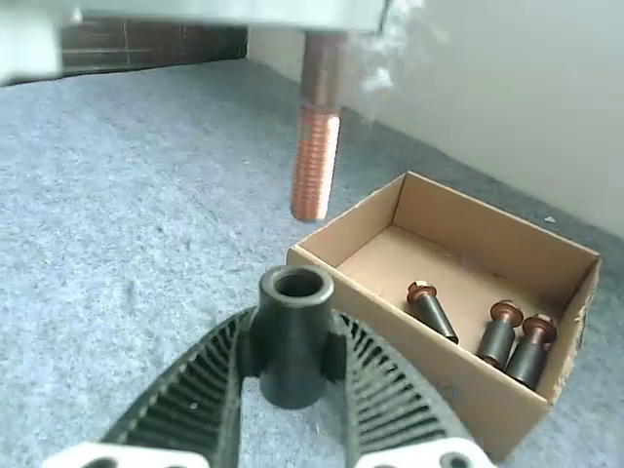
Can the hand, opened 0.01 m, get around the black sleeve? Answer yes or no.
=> No
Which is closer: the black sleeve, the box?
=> The black sleeve
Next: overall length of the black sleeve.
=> 0.038 m
